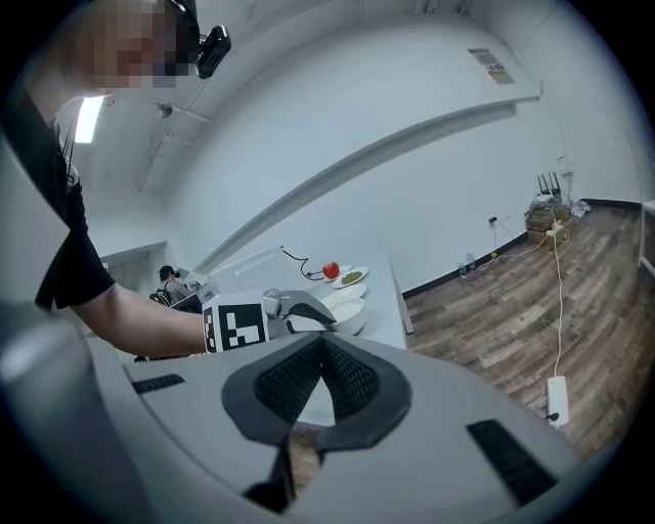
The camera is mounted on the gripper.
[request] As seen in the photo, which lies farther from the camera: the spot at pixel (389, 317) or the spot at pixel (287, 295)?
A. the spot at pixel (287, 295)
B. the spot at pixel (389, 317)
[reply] B
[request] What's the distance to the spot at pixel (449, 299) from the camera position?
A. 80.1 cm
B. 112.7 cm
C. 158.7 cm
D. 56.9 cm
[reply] B
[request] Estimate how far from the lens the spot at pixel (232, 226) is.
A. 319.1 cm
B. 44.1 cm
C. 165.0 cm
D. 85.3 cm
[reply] C
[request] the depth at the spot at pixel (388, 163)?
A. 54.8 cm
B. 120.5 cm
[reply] B
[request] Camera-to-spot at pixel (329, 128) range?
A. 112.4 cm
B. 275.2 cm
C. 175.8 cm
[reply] A
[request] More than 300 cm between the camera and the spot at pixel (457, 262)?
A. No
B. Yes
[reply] A
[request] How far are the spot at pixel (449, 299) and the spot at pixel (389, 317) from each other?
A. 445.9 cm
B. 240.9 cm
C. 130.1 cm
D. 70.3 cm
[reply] C
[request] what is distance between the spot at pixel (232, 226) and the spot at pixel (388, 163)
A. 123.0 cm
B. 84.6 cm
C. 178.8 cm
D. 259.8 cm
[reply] C
